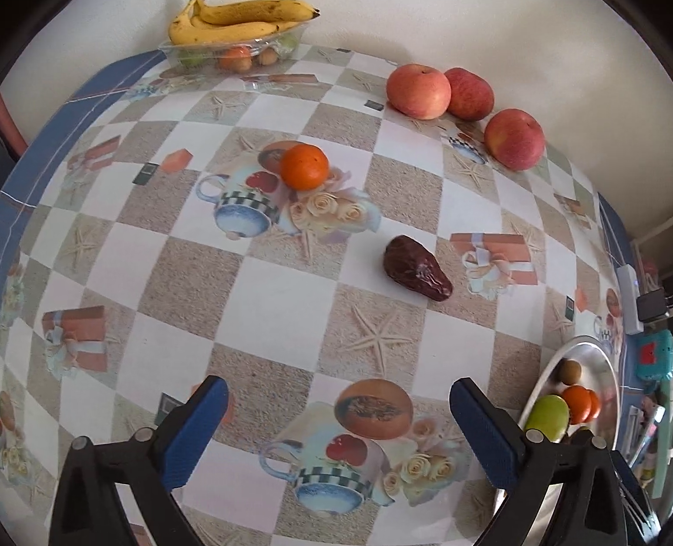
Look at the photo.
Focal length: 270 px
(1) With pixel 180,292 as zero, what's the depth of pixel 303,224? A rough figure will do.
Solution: approx. 3 centimeters
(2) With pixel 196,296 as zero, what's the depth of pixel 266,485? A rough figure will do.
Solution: approx. -4 centimeters
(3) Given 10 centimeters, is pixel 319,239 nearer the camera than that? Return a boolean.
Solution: false
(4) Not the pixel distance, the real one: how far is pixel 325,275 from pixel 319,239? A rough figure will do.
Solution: approx. 3 centimeters
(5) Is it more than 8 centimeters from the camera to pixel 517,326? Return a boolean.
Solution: true
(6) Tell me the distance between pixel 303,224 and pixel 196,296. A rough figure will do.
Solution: approx. 9 centimeters
